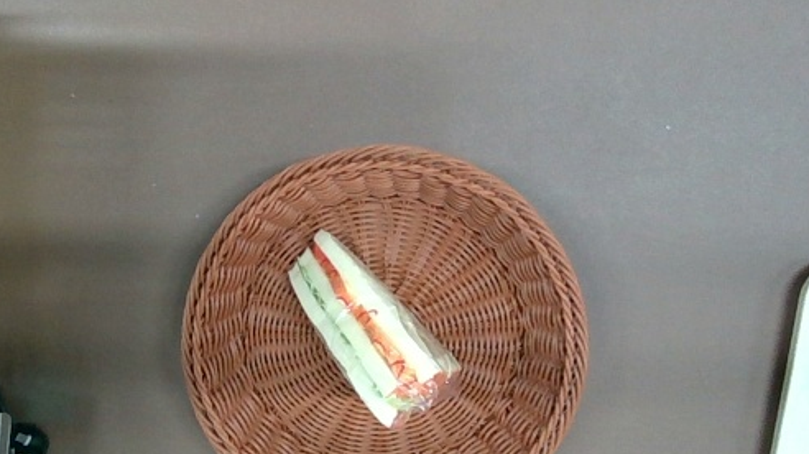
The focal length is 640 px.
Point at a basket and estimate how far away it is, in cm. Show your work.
Position in the image: (443, 229)
Edge pixels: (190, 389), (579, 292)
Size in pixels = sqrt((579 - 190)^2 + (389 - 292)^2) = 401 px
True size: about 29.2 cm
Distance from the camera = focal length * true size / size in pixels = 640 * 29.2 / 401 = 46.6 cm
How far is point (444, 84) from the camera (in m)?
0.49
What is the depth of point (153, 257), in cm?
51.7
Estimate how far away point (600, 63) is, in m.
0.48
